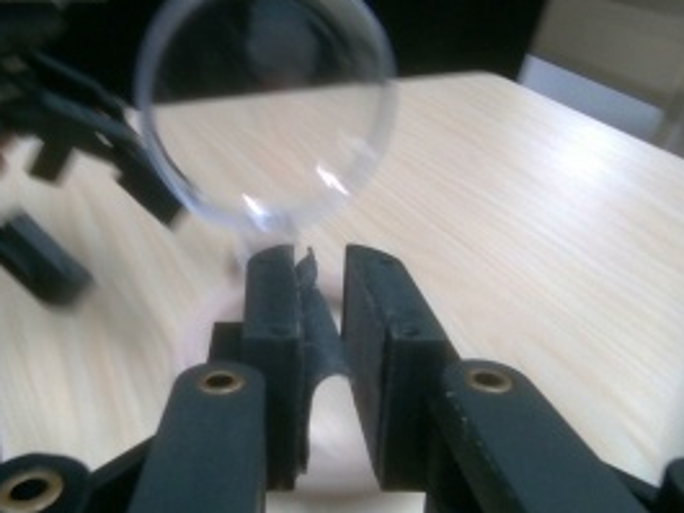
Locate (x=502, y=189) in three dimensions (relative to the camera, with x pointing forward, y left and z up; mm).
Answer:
(446, -120, 51)

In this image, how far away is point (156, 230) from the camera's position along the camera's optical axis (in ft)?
1.142

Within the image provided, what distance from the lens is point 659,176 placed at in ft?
1.654

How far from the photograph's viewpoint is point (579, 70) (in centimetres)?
162.0

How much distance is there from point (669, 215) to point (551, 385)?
0.237m

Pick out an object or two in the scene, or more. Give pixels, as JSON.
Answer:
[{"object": "raised lid", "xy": [264, 86]}]

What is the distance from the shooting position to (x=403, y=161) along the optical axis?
1.524ft

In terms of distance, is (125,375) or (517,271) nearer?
(125,375)

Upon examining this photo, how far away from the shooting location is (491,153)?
49.8 cm

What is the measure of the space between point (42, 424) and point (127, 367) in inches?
1.78

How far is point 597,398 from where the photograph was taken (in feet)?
0.928

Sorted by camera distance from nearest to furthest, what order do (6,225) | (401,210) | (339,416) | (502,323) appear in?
(6,225), (339,416), (502,323), (401,210)

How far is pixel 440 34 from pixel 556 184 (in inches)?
28.20

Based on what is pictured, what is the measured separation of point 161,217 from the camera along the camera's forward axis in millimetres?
278

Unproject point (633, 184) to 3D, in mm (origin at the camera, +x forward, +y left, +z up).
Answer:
(484, -232, 58)

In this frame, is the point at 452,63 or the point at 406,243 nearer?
the point at 406,243

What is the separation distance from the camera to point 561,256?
14.81 inches

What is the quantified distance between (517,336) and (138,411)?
19.6cm
